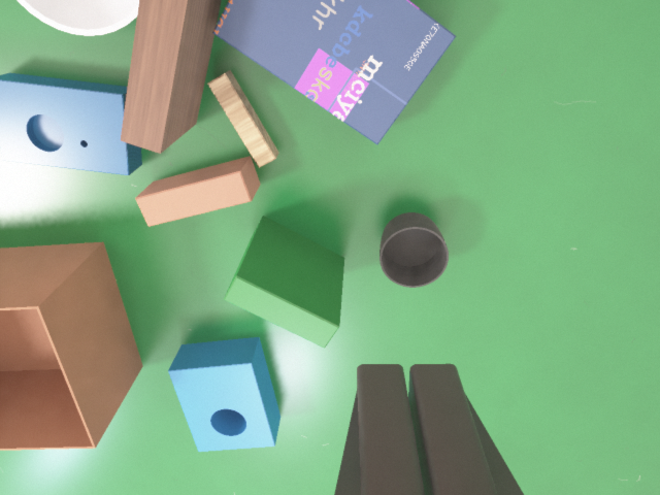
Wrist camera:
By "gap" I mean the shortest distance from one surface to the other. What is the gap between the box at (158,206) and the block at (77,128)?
about 1.3 cm
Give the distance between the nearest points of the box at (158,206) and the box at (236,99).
about 0.5 cm
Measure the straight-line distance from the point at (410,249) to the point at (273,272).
about 10.4 cm
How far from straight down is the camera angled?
about 27°
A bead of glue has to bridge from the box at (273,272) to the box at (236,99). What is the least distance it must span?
about 3.8 cm
